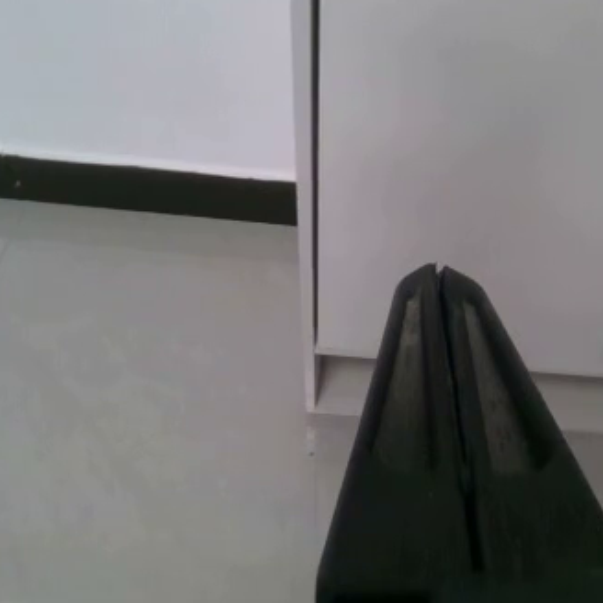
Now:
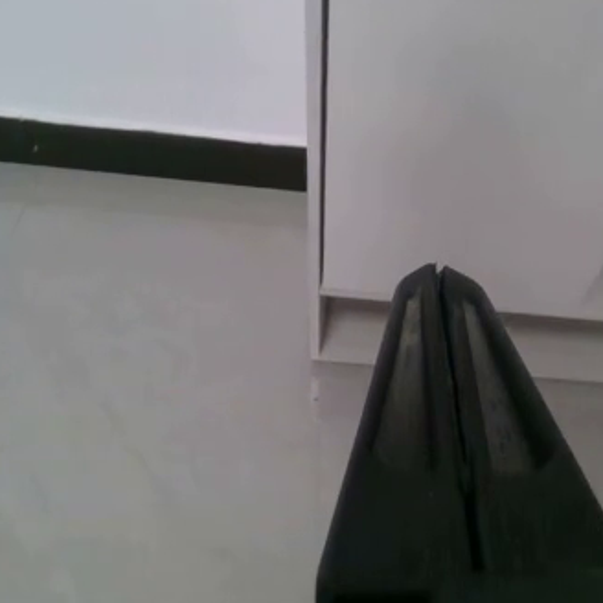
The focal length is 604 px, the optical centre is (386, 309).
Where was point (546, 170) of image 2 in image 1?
[556, 236]
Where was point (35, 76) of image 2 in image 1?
[15, 110]
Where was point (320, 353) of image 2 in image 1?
[316, 406]
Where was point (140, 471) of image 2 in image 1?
[121, 536]
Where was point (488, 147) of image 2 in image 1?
[492, 215]
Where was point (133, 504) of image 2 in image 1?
[112, 574]
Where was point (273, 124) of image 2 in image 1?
[262, 157]
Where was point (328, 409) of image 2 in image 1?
[321, 465]
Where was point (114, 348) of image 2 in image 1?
[97, 399]
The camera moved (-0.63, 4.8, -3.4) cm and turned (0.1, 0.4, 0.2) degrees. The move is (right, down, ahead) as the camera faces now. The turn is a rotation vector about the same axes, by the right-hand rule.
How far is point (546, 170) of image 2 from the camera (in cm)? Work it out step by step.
Same point in image 1: (556, 236)
Lens distortion: small
With the camera's turn undone = (556, 236) rotated by (-0.1, -0.4, -0.2) degrees = (551, 237)
Parallax in y = 237 − 170 = 67 px
Pixels from centre = 237 − 309 = -72 px
Depth = (focal length × move down − pixels from centre × move ahead) ÷ parallax = (604 × 4.8 − (-72) × (-3.4)) ÷ 67 = (2899.2 − 244.8) ÷ 67 = 2654.4 ÷ 67 = 39.6 cm
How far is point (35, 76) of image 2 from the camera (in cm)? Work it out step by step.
Same point in image 1: (15, 110)
Lens distortion: small
With the camera's turn undone = (15, 110) rotated by (-0.1, -0.4, -0.2) degrees = (9, 112)
Parallax in y = 112 − 76 = 36 px
Pixels from centre = 112 − 309 = -197 px
Depth = (focal length × move down − pixels from centre × move ahead) ÷ parallax = (604 × 4.8 − (-197) × (-3.4)) ÷ 36 = (2899.2 − 669.8) ÷ 36 = 2229.4 ÷ 36 = 61.9 cm
